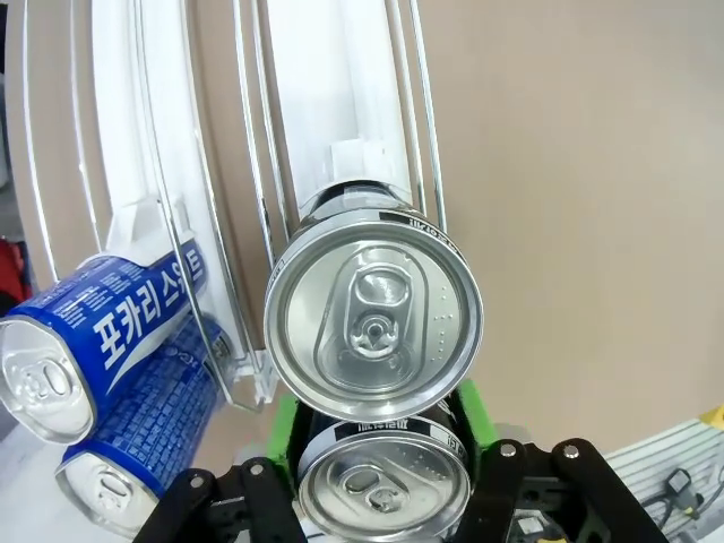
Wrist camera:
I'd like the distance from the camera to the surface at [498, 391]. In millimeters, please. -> Approx. 278 millimeters
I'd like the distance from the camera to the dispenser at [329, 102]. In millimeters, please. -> Approx. 211 millimeters
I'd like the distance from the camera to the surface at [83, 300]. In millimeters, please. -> Approx. 124 millimeters
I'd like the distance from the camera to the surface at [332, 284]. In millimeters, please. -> Approx. 97 millimeters
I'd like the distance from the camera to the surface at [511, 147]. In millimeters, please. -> Approx. 226 millimeters
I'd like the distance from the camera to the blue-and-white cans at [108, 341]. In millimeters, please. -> Approx. 124 millimeters
